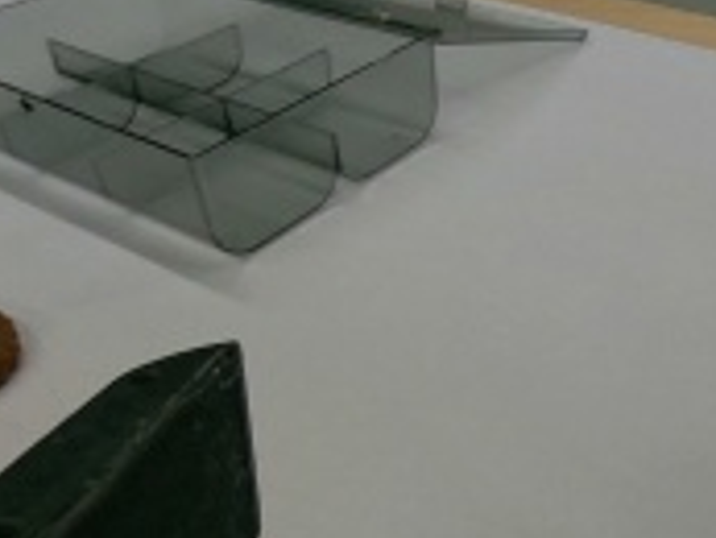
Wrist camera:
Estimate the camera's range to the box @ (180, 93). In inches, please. about 16.4 inches
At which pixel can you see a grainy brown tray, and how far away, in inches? I don't see any grainy brown tray in this image.
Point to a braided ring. I can't spot any braided ring.
